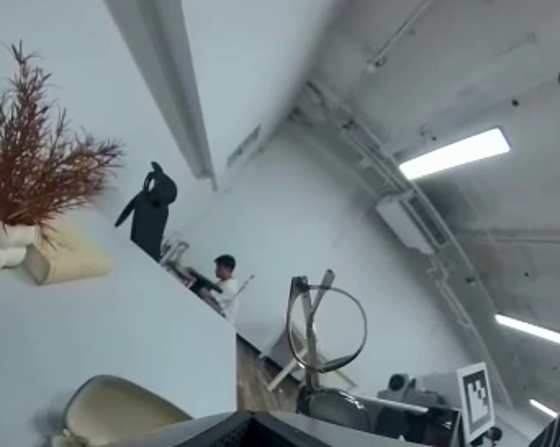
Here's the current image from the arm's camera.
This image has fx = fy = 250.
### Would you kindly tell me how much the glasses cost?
Sorry, the photo can't tell.

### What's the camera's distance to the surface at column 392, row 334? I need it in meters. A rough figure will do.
3.9

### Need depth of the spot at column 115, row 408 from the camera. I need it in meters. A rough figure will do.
0.2

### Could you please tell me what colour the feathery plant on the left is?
Reddish brown

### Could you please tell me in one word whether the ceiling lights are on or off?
On

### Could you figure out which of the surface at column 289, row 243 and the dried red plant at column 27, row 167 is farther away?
surface at column 289, row 243

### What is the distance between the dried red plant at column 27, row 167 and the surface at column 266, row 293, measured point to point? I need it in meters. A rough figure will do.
3.5

